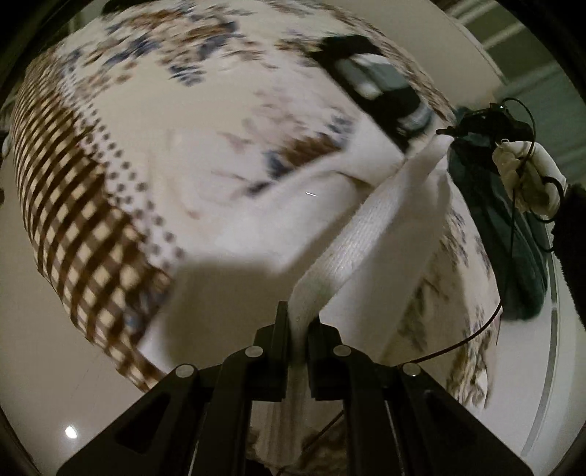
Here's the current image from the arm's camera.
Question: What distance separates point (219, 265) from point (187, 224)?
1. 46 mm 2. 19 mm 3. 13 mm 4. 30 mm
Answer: 1.

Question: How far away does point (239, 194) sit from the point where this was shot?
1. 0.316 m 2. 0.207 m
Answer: 2.

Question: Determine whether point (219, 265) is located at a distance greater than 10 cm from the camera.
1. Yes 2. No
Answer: 1.

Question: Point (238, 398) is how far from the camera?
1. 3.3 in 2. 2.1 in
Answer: 2.

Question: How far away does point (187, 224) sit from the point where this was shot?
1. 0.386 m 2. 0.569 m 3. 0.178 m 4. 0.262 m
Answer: 3.

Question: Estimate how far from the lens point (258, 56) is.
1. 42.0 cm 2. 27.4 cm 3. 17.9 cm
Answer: 2.

